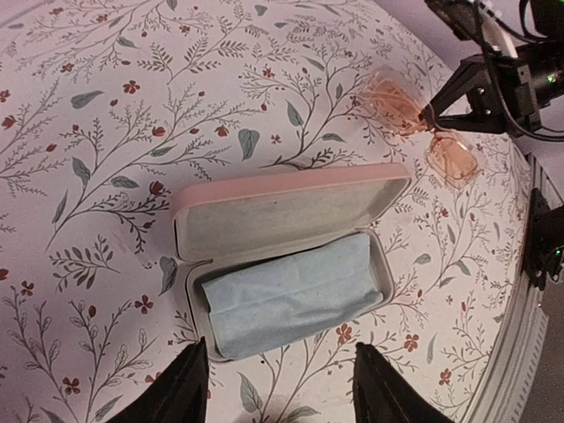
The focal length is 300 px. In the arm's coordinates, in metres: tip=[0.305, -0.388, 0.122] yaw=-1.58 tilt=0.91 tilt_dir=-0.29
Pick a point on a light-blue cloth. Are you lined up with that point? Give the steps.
Light-blue cloth: pixel (270, 304)
Where the gripper would land if it went straight down: (227, 344)
Error right in the picture ≈ 0.031 m
Error up in the picture ≈ 0.029 m
Picture right, in the arm's axes = (cos(yaw), sin(yaw)) = (cos(-1.58), sin(-1.58)) = (-0.009, -1.000)
Picture up, in the arm's axes = (-sin(yaw), cos(yaw)) = (1.000, -0.009)
Move = error right × picture right + error up × picture up = 0.031 × (-0.009, -1.000) + 0.029 × (1.000, -0.009) = (0.029, -0.031) m
Target = tip + move = (0.305, -0.388) + (0.029, -0.031) = (0.334, -0.419) m
Distance to move = √(0.029² + (-0.031)²) = 0.042 m
Lined up (within 0.02 m)? 0.042 ≥ 0.02, so no
